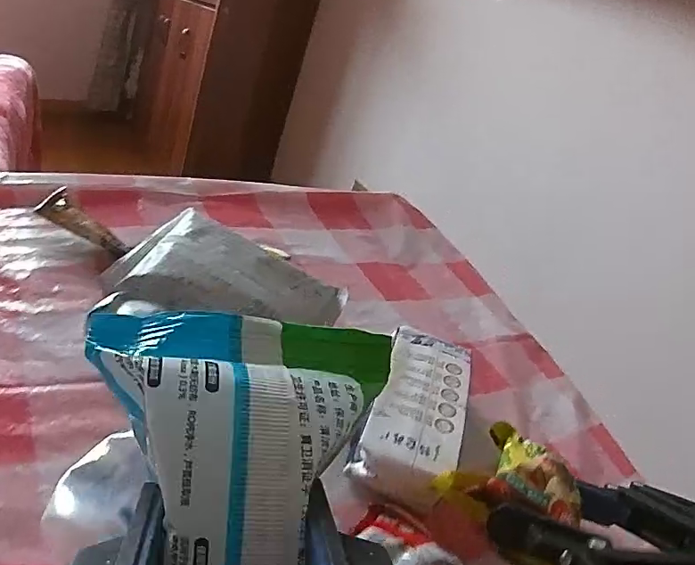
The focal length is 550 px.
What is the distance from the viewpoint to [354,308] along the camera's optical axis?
42.9cm

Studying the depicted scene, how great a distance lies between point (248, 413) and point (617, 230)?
33.08 inches

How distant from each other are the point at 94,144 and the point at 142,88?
326mm

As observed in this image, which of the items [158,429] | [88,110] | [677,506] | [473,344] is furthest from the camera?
[88,110]

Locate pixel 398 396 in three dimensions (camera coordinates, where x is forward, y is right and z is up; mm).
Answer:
(307, 30, -64)

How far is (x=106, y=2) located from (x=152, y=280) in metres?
2.423

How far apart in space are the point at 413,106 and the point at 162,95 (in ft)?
3.537

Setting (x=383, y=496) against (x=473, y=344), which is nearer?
(x=383, y=496)

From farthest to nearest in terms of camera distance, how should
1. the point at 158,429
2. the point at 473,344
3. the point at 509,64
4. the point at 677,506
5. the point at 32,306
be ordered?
the point at 509,64, the point at 473,344, the point at 32,306, the point at 677,506, the point at 158,429

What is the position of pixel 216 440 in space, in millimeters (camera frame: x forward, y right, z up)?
(100, -25, -30)

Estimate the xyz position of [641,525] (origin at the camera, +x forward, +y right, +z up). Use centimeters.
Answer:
(22.9, 15.6, -11.2)

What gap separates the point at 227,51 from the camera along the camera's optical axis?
1502mm

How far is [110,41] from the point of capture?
2.201m

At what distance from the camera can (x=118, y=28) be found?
2179 mm

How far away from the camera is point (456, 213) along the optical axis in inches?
43.80

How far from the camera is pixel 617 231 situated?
80.0cm

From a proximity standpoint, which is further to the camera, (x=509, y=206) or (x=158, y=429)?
(x=509, y=206)

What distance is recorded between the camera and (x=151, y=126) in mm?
1991

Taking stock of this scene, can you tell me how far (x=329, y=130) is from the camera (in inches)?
59.92

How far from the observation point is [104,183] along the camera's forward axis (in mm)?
452

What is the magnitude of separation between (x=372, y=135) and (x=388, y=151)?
8.6 cm

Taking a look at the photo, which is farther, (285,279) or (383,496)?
(285,279)

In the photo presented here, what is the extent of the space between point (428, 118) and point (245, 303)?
0.967 metres
